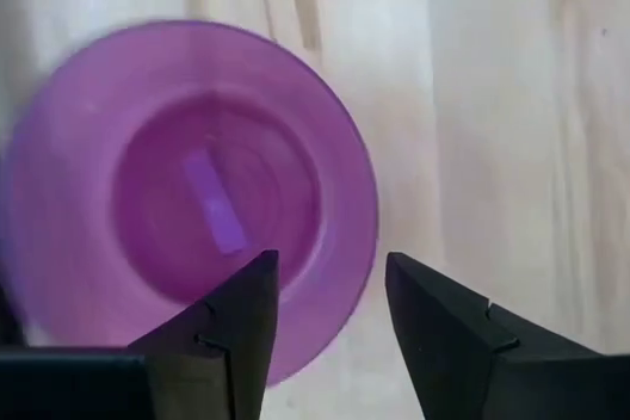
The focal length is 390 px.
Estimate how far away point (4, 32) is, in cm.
16.0
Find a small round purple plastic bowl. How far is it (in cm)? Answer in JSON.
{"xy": [184, 164], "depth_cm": 16.2}
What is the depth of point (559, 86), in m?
0.16
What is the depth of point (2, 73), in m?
0.16
